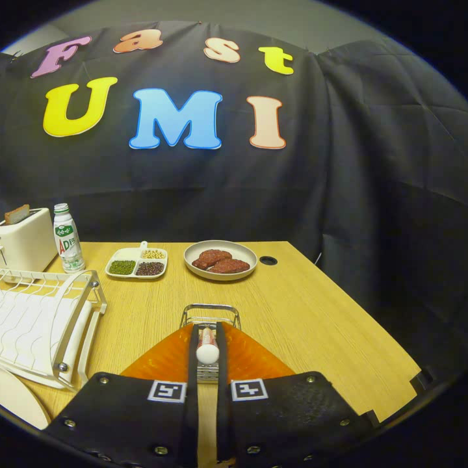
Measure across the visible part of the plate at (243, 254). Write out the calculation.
Real span: about 19.7 cm
Edges: (184, 260), (257, 260)
Apparent span = 257 - 184 = 73 px
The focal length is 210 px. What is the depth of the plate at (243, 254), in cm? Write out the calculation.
Distance from the camera = focal length * real span / apparent span = 210 * 19.7 / 73 = 56.7 cm
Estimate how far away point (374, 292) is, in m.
0.651
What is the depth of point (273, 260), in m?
0.622
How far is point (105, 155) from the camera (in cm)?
65.7
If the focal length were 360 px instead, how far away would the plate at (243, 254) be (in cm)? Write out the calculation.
Distance from the camera = focal length * real span / apparent span = 360 * 19.7 / 73 = 97.2 cm
